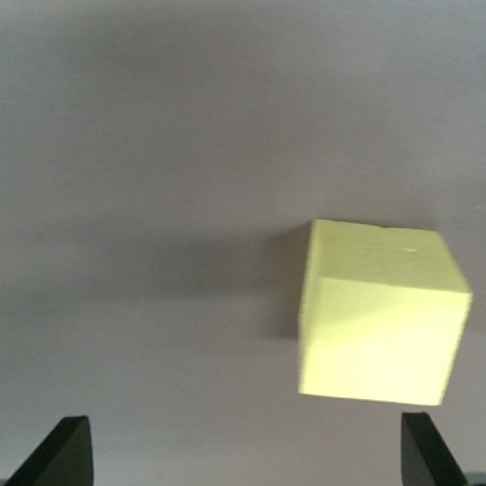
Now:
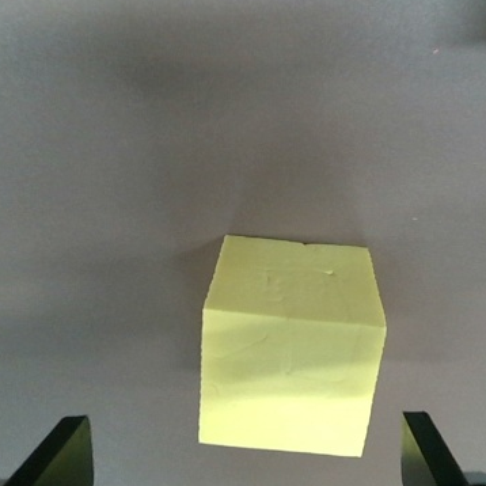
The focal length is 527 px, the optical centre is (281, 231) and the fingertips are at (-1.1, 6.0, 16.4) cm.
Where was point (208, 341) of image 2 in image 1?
[322, 304]
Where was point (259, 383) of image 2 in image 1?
[359, 341]
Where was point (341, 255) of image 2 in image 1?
[417, 237]
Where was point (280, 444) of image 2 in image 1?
[369, 394]
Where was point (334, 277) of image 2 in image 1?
[417, 254]
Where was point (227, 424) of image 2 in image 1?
[327, 376]
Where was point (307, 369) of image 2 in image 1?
[399, 330]
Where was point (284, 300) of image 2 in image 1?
[382, 271]
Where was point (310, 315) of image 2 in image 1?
[406, 284]
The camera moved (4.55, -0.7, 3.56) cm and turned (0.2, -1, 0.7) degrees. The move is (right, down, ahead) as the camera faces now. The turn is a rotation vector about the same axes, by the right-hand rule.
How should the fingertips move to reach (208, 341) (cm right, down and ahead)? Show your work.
In image 1: (322, 304)
Lens distortion: small
Corrected for the turn = (322, 304) rotated by (-0.2, 1, -0.7) degrees = (332, 305)
Disparity in x = 332 - 208 = 124 px
Pixels from centre = 332 - 281 = 51 px
Depth = (focal length × move right - pixels from centre × move ahead) / disparity = (527 × 4.55 - 51 × 3.56) / 124 = (2397.85 - 181.56) / 124 = 2216.29 / 124 = 17.9 cm
Right of the camera = (x - centre x) × depth / focal length = (208 - 281) × 17.9 / 527 = -2.5 cm
Down from the camera = (y - centre y) × depth / focal length = (341 - 231) × 17.9 / 527 = 3.7 cm
From the fingertips = (right, down, depth) - fingertips = (-2.5, 3.7, 17.9) - (-1.1, 6.0, 16.4) = (-1.4, -2.3, 1.5) cm
Is that point where the fingertips would close? no
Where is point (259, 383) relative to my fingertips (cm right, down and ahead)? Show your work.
In image 1: (359, 341)
Lens distortion: small
Corrected for the turn = (359, 341) rotated by (-0.2, 1, -0.7) degrees = (370, 342)
Disparity in x = 370 - 259 = 111 px
Pixels from centre = 370 - 281 = 89 px
Depth = (focal length × move right - pixels from centre × move ahead) / disparity = (527 × 4.55 - 89 × 3.56) / 111 = (2397.85 - 316.84) / 111 = 2081.01 / 111 = 18.7 cm
Right of the camera = (x - centre x) × depth / focal length = (259 - 281) × 18.7 / 527 = -0.8 cm
Down from the camera = (y - centre y) × depth / focal length = (383 - 231) × 18.7 / 527 = 5.4 cm
From the fingertips = (right, down, depth) - fingertips = (-0.8, 5.4, 18.7) - (-1.1, 6.0, 16.4) = (0.3, -0.6, 2.3) cm
Is that point where the fingertips would close? no
